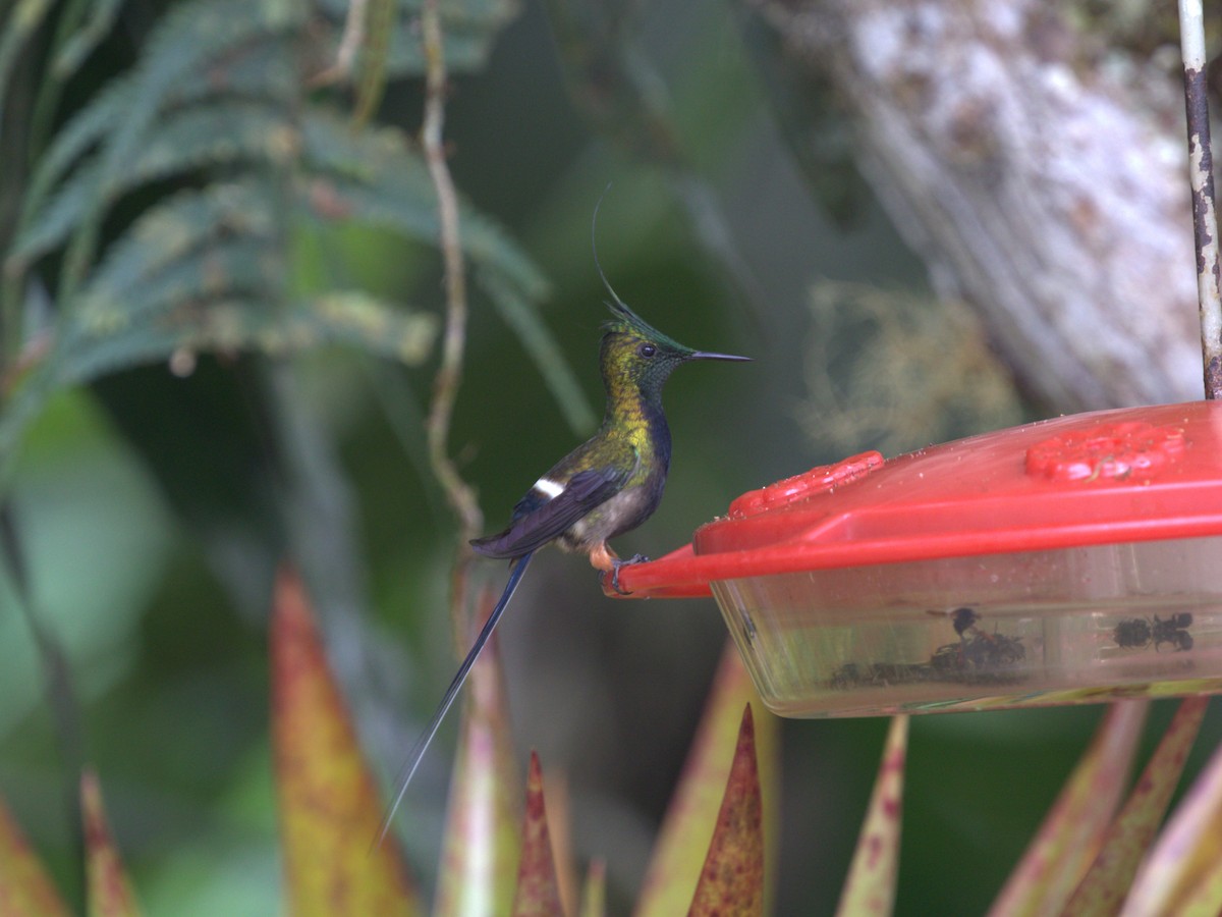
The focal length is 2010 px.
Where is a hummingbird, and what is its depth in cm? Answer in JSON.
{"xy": [588, 485], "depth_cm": 33.8}
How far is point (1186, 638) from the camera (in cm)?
28.6
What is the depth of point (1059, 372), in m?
0.493
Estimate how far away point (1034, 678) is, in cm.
29.3
